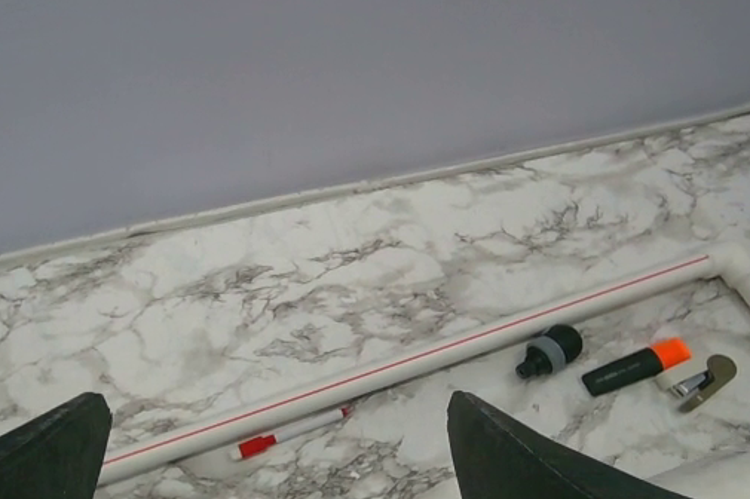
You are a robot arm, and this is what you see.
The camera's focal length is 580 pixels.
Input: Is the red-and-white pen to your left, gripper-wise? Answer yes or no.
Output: Yes
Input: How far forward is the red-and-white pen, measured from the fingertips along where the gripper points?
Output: 179 millimeters
